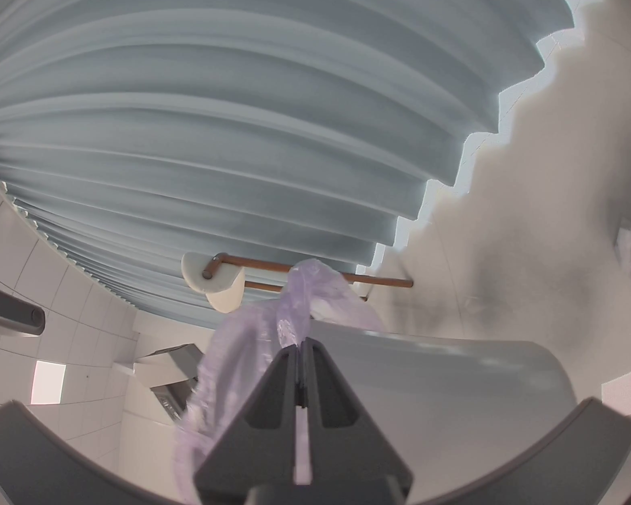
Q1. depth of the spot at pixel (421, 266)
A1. 27.8 inches

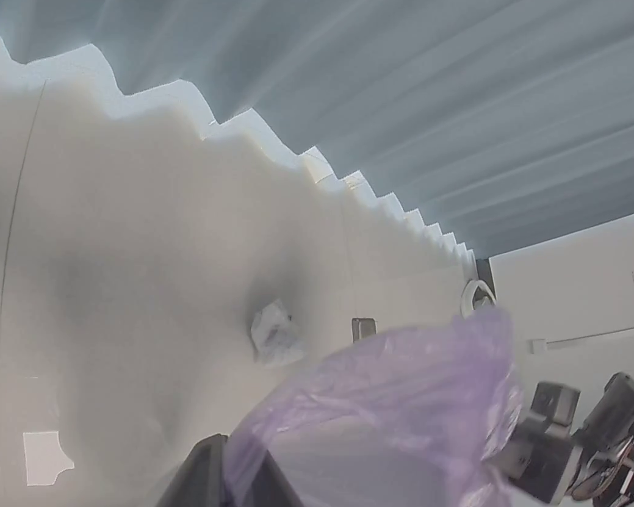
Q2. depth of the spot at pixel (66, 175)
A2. 15.1 inches

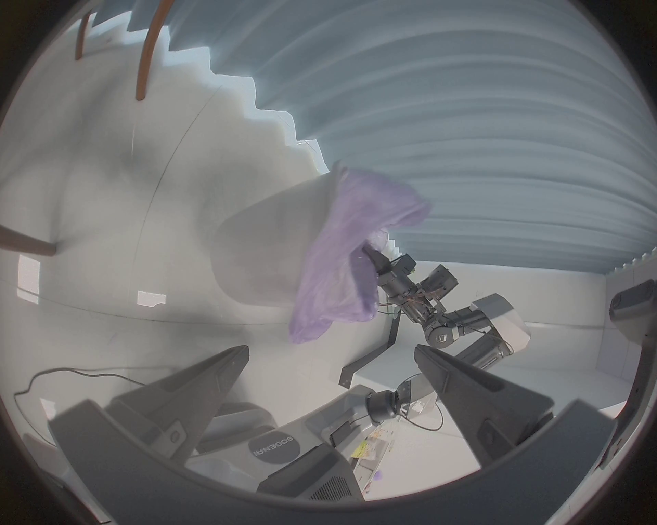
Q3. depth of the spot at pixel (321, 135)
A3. 25.5 inches

